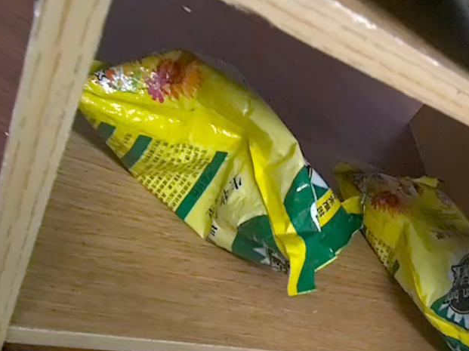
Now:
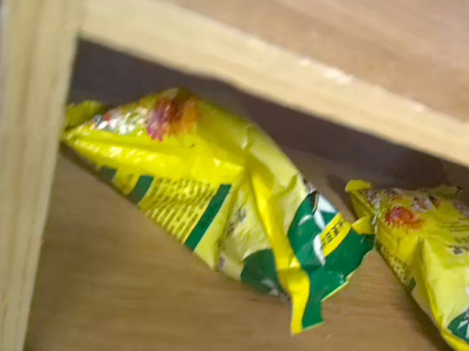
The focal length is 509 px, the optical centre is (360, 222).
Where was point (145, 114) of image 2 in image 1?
[147, 74]
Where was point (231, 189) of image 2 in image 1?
[227, 157]
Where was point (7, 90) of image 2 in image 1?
[49, 5]
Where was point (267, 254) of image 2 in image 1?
[263, 220]
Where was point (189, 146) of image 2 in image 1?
[189, 110]
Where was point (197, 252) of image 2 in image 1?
[188, 221]
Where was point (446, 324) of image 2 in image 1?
[429, 305]
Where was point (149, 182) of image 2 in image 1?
[147, 143]
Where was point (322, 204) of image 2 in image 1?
[315, 178]
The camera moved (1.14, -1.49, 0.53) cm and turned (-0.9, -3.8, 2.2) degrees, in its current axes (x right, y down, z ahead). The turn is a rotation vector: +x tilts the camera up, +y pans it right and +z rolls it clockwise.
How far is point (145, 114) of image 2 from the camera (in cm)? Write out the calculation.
In image 1: (147, 74)
Lens distortion: small, but non-square pixels can throw off triangulation
Estimated depth ≈ 19.5 cm
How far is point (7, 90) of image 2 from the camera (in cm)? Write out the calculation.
In image 1: (49, 5)
Lens distortion: small, but non-square pixels can throw off triangulation
Estimated depth ≈ 9.3 cm
